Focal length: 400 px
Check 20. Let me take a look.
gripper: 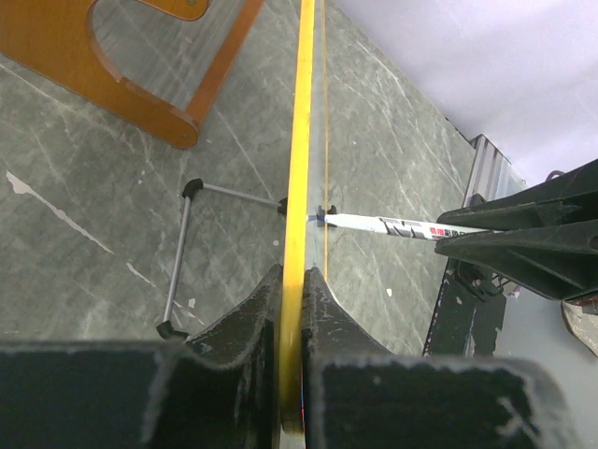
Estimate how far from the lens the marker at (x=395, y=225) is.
9.0 inches
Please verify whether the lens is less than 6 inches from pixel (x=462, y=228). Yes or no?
no
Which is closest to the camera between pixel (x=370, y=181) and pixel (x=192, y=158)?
pixel (x=192, y=158)
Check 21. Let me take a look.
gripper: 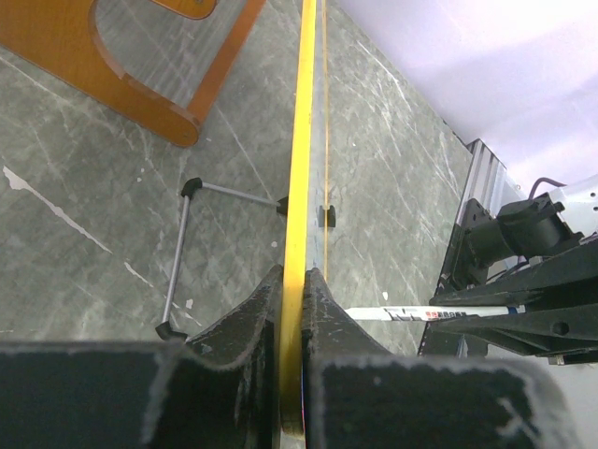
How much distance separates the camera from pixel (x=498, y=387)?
1.3 inches
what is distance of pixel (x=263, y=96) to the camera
19.7 inches
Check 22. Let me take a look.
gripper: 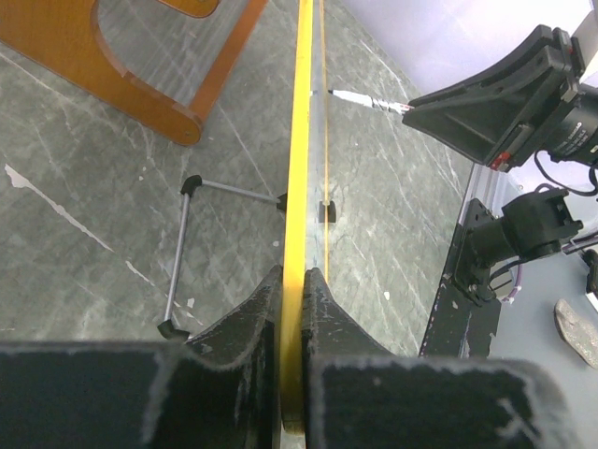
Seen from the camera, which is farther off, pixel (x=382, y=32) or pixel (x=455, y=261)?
pixel (x=382, y=32)
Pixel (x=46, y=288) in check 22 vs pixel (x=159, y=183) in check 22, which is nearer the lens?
pixel (x=46, y=288) in check 22
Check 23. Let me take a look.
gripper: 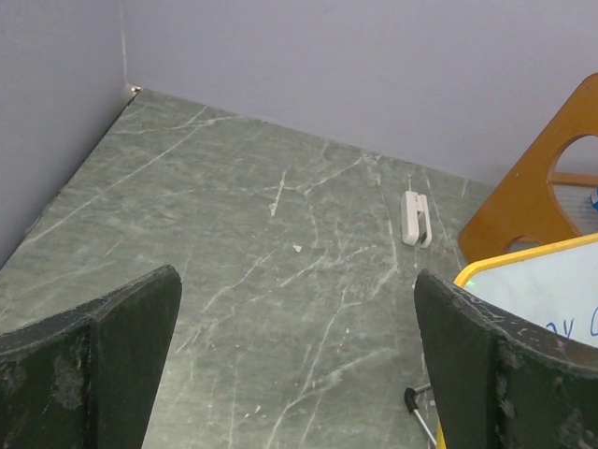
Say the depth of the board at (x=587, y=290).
13.5 inches
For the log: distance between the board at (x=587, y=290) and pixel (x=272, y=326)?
12.8 inches
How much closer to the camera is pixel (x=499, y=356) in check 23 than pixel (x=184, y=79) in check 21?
14.2 inches
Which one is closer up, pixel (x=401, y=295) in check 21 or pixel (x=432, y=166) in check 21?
pixel (x=401, y=295) in check 21
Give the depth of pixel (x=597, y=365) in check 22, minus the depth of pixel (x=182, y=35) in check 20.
9.8 inches
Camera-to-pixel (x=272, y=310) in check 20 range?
4.0 inches
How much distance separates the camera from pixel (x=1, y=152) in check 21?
12.2 inches
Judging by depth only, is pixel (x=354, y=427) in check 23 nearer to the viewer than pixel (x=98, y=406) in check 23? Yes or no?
no
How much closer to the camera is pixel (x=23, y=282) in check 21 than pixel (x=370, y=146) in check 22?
11.8 inches
